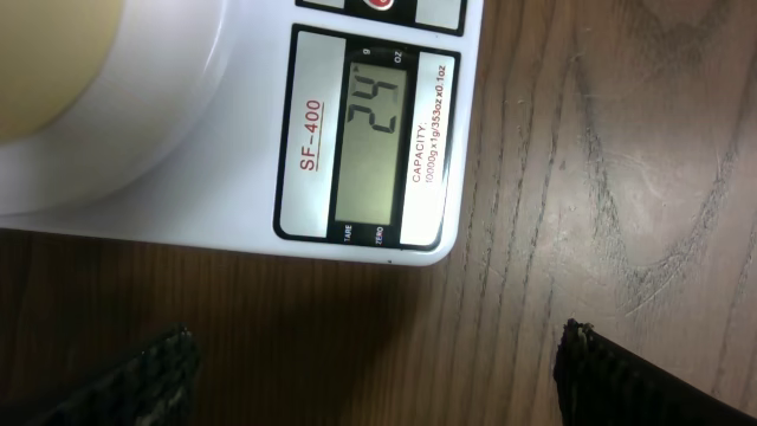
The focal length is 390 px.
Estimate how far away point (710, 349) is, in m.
0.16
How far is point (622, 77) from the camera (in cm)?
15.0
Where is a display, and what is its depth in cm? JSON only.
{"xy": [376, 83], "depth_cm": 12.7}
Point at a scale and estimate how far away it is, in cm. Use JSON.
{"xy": [311, 170], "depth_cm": 12.5}
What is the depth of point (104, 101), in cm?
10.4
